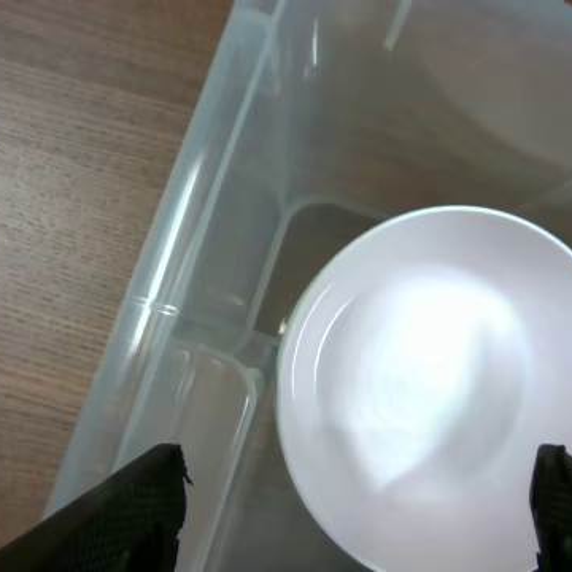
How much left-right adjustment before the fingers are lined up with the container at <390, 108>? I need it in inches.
0.6 to the right
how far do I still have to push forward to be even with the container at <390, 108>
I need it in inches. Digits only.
7.4
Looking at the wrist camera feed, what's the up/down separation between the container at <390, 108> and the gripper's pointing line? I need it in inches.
1.6 up
